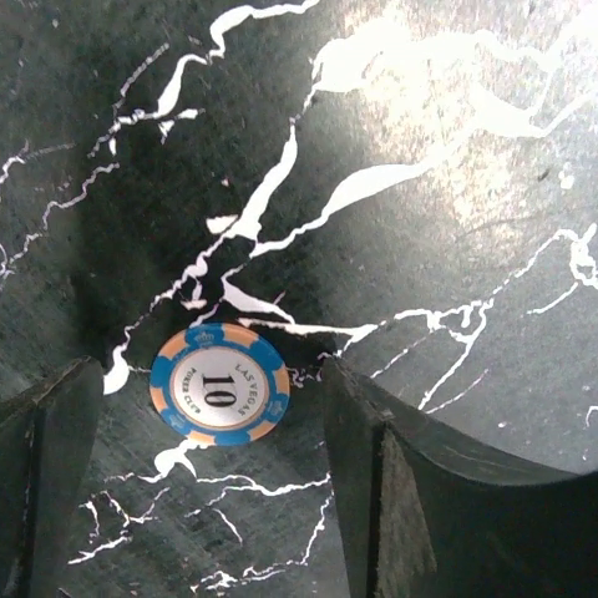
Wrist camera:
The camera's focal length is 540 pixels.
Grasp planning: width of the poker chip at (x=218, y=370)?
around 4.0 cm
